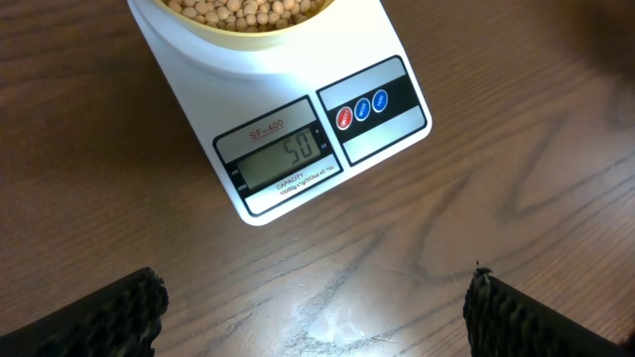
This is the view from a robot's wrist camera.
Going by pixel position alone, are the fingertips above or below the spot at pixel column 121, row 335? above
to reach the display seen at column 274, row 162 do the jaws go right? no
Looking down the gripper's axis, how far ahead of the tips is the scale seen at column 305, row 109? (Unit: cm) 13.5 centimetres
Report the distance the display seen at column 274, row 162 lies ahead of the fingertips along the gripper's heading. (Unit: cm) 11.7 centimetres
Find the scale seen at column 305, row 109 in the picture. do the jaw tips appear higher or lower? lower
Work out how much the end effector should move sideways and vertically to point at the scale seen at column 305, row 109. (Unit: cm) 0.9 centimetres left, 2.1 centimetres up
